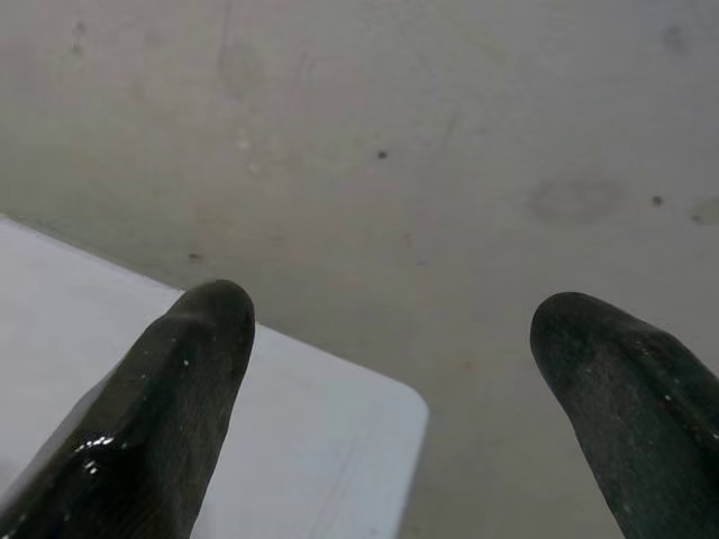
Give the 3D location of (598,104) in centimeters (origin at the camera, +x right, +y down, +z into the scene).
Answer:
(18.6, -12.9, 36.1)

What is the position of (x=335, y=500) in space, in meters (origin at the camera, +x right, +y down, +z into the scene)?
(-0.012, 0.103, 0.202)

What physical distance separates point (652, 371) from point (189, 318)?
0.073 meters

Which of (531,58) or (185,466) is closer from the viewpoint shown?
(185,466)

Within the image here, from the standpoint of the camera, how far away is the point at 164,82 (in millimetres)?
447

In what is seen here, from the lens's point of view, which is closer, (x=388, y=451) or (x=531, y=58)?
(x=388, y=451)

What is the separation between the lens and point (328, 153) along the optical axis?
42.9 centimetres

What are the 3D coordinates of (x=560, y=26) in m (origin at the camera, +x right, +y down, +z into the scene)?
(0.152, -0.186, 0.350)

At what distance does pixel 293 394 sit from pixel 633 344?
0.205 m

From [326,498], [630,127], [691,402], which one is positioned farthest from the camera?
[630,127]

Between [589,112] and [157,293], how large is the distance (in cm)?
35.1

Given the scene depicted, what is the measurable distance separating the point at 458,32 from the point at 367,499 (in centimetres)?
34.7

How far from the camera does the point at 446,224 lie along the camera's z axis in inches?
16.60

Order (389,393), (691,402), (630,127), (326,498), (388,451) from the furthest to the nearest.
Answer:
1. (630,127)
2. (389,393)
3. (388,451)
4. (326,498)
5. (691,402)

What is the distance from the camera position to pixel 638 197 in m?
0.375

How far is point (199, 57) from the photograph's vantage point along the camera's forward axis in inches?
16.94

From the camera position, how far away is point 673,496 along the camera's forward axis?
0.063 meters

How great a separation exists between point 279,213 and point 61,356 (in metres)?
0.261

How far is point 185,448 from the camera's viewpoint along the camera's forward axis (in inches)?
2.68

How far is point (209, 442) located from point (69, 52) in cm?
52.9

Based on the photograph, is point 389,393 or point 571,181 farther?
point 571,181

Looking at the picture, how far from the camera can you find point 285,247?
1.543 feet

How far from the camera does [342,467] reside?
8.60 inches
